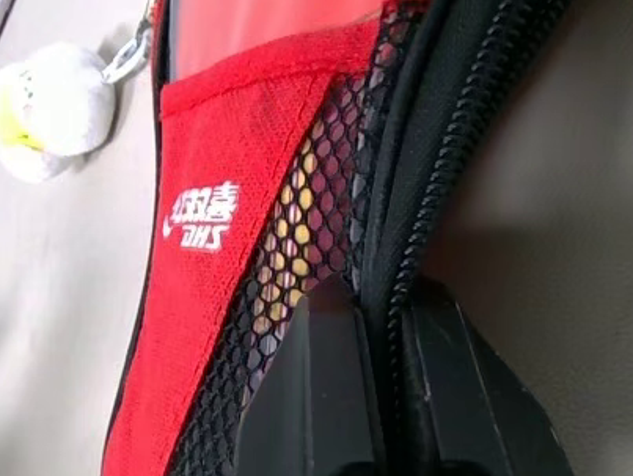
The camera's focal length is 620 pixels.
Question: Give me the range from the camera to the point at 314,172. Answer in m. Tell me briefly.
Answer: In this image, the depth of the point at 314,172 is roughly 0.109 m.

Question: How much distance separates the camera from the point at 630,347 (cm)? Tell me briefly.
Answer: The camera sees the point at 630,347 at a depth of 9.0 cm.

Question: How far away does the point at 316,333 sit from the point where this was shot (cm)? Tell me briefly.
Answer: The estimated depth of the point at 316,333 from the camera is 7.3 cm.

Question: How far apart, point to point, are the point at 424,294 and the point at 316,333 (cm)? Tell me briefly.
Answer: Going straight from the point at 424,294 to the point at 316,333 covers 1.7 cm.

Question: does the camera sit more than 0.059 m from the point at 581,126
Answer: Yes

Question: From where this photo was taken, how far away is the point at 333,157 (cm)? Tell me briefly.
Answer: The point at 333,157 appears at a camera distance of 10.6 cm.

